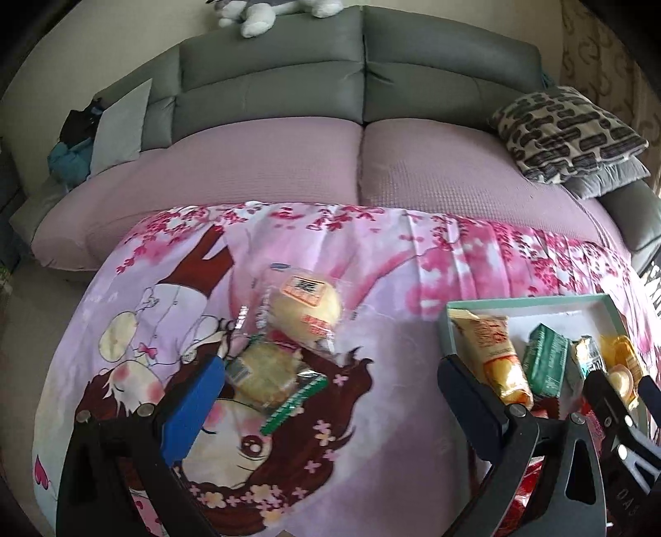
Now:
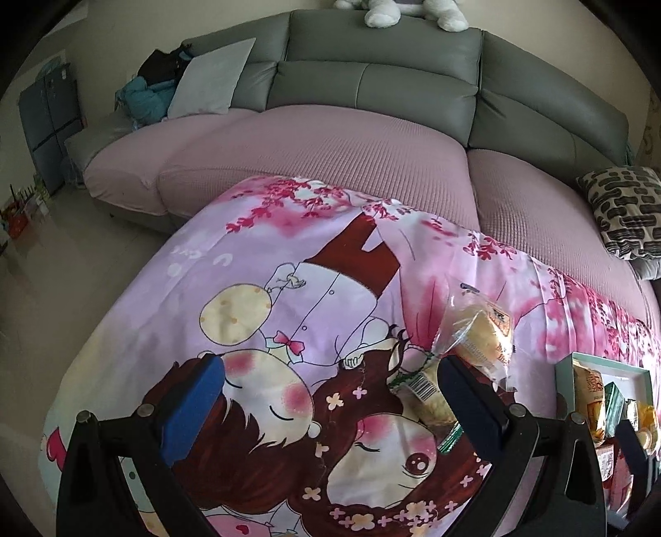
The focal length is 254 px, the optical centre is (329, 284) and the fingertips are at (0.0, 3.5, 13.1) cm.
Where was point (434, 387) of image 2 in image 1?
[246, 370]
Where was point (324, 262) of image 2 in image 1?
[173, 279]
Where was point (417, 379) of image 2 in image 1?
[233, 364]
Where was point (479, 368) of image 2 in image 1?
[302, 344]
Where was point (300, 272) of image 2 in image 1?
[155, 292]
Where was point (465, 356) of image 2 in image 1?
[287, 334]
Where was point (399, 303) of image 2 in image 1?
[227, 298]
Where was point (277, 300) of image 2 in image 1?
[140, 318]
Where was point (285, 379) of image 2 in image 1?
[147, 379]
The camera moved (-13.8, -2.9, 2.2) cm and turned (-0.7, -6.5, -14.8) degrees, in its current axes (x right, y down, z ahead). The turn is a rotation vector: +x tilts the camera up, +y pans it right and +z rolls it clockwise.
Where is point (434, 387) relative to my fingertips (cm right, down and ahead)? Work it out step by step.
Match in image 1: (246, 370)
Lens distortion: too large to triangulate
Depth ≈ 16.9 cm
Right of the camera ≈ 7.9 cm
Down from the camera ≈ 7.8 cm
Offset = (right, down, depth) − fingertips = (7.9, 7.8, 16.9) − (0.0, 3.5, 13.1) = (7.9, 4.3, 3.8) cm
Would closing now pinch that exact spot? no
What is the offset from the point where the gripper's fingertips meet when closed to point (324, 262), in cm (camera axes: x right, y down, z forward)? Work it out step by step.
Match in image 1: (173, 279)
Lens distortion: too large to triangulate
Depth ≈ 25.1 cm
Right of the camera = (x − centre x) × depth ÷ focal length = (324 − 329) × 25.1 ÷ 254 = -0.5 cm
Down from the camera = (y − centre y) × depth ÷ focal length = (262 − 284) × 25.1 ÷ 254 = -2.2 cm
Offset = (right, down, depth) − fingertips = (-0.5, -2.2, 25.1) − (0.0, 3.5, 13.1) = (-0.5, -5.7, 12.0) cm
Would closing now pinch that exact spot? no
